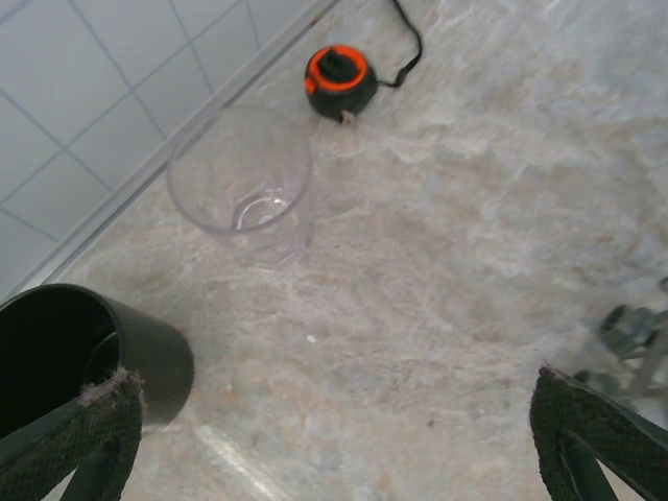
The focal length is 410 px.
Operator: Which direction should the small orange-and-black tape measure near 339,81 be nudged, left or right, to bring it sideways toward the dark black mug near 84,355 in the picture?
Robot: left
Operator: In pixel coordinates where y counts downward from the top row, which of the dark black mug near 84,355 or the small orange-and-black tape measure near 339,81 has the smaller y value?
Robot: the small orange-and-black tape measure
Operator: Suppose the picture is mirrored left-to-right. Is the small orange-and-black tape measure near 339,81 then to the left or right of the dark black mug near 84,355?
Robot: left
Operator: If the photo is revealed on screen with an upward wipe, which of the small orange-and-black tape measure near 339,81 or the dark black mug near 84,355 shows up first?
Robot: the dark black mug
